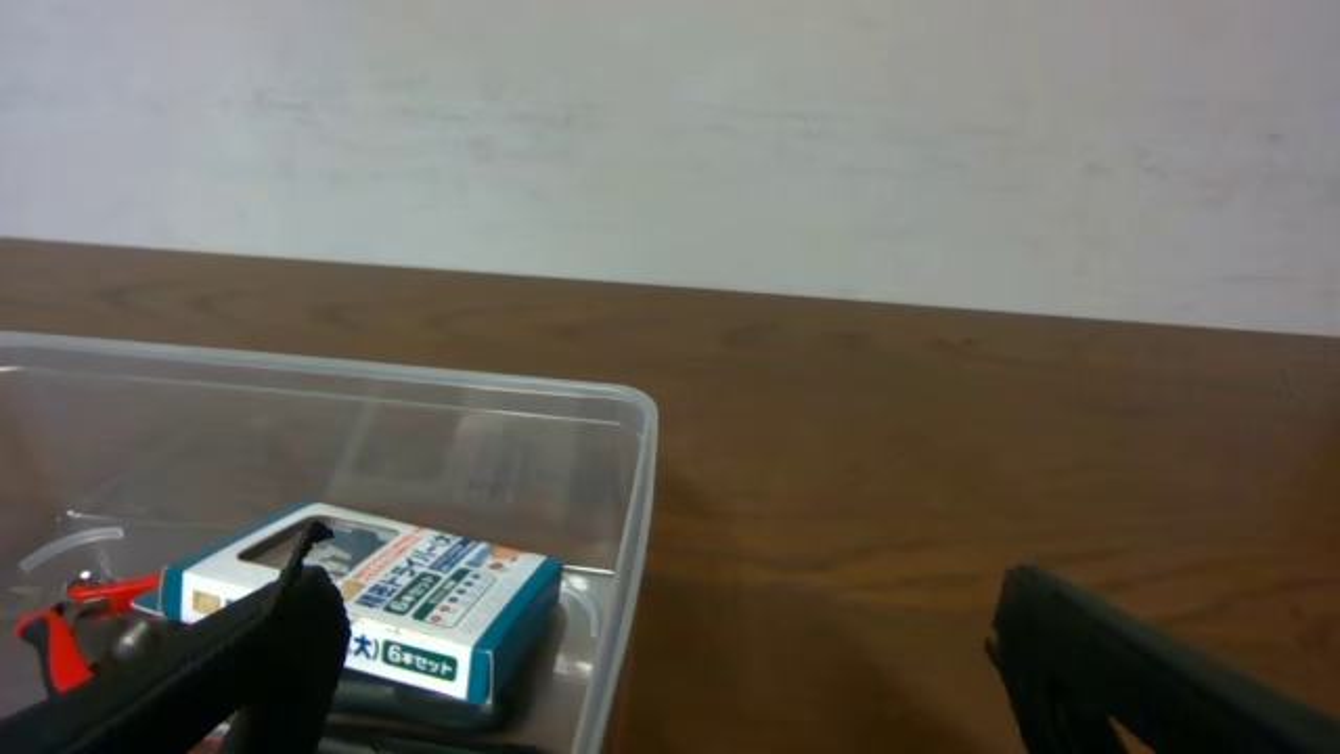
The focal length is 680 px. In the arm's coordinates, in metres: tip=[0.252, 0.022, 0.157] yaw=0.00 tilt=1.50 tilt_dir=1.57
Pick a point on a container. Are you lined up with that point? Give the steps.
Container: at (170, 440)
Where the gripper would land if lowered vertically: below the image
Offset right in the image ≈ -0.219 m
Offset up in the image ≈ 0.178 m
Image right, in the arm's axes = (cos(yaw), sin(yaw)) = (cos(0.00), sin(0.00)) = (1.000, 0.000)
Image up, in the arm's axes = (-sin(yaw), cos(yaw)) = (0.000, 1.000)
Move = offset right · image right + offset up · image up = -0.219 · (1.000, 0.000) + 0.178 · (0.000, 1.000) = (-0.219, 0.178) m
Target = tip + move = (0.252, 0.022) + (-0.219, 0.178) = (0.033, 0.200) m
Distance to move = √((-0.219)² + 0.178²) = 0.282 m
Lined up (within 0.02 m)? 0.282 ≥ 0.02, so no
